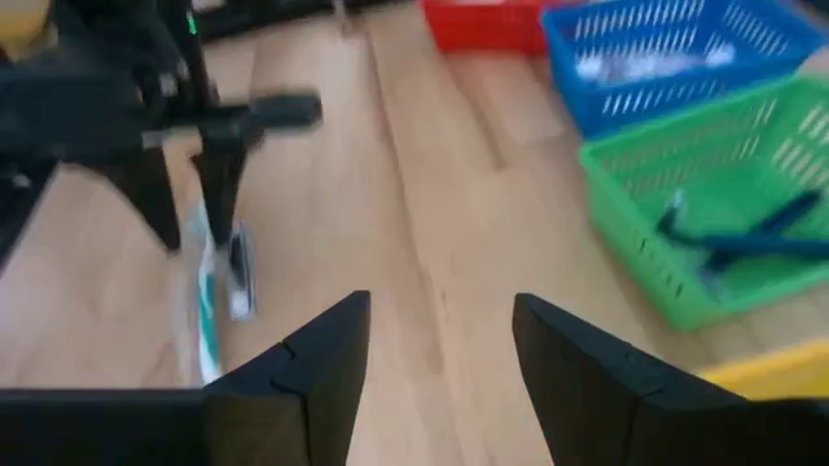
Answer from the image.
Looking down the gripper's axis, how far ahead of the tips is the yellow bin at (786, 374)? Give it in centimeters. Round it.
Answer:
4 cm
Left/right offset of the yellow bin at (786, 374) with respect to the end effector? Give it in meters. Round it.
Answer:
Right by 0.13 m
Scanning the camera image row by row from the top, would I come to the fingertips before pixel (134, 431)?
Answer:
Yes
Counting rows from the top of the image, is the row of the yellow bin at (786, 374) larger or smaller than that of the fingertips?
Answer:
Larger
